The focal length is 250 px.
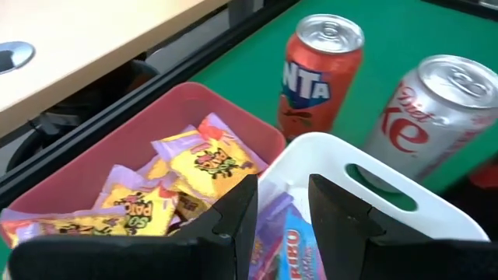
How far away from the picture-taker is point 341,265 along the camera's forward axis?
0.234 feet

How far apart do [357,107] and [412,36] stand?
209mm

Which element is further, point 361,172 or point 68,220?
point 361,172

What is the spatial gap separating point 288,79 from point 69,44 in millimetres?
340

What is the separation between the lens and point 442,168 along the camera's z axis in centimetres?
27.4

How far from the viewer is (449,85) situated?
0.556 ft

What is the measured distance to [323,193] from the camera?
0.277 feet

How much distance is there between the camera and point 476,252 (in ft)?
0.110

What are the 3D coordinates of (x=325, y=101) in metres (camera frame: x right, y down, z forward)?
(0.066, -0.037, 0.224)

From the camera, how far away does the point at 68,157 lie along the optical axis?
27.0cm

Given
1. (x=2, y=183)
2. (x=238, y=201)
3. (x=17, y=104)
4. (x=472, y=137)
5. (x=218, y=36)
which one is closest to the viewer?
(x=238, y=201)

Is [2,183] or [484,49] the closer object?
[2,183]

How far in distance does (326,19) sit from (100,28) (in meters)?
0.354

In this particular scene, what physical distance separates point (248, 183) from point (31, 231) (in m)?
0.154

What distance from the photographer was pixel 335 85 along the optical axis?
21.0cm

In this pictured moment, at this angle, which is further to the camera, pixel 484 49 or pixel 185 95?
pixel 484 49

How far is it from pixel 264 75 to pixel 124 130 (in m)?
0.208

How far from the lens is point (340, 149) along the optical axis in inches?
7.66

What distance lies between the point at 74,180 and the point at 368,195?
0.240 m

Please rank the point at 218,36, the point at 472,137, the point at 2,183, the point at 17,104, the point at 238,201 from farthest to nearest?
the point at 218,36 > the point at 17,104 > the point at 2,183 > the point at 472,137 > the point at 238,201

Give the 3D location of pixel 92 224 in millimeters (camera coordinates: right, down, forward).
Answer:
(-125, 65, 197)

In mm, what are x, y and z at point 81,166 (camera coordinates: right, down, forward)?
(-139, 19, 205)

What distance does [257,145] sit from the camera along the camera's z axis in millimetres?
244
